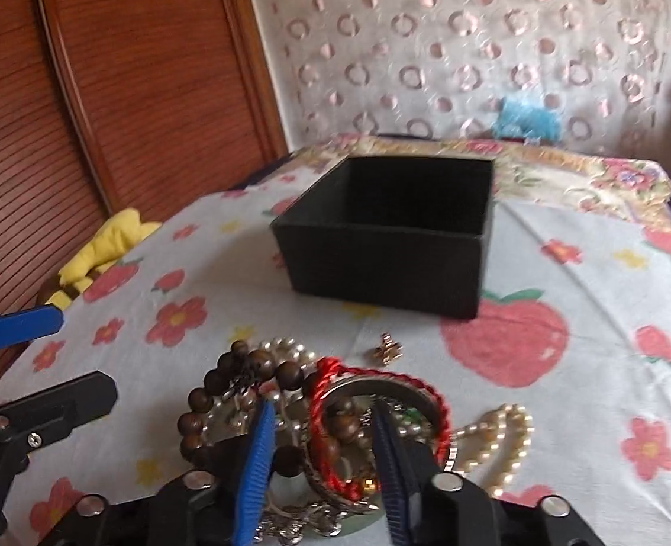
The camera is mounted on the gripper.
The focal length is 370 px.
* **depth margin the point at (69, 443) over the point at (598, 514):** 8 centimetres
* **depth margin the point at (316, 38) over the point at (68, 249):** 114 centimetres
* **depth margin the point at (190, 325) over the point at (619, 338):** 8 centimetres
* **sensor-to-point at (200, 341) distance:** 23 centimetres
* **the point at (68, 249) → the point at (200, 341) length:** 77 centimetres
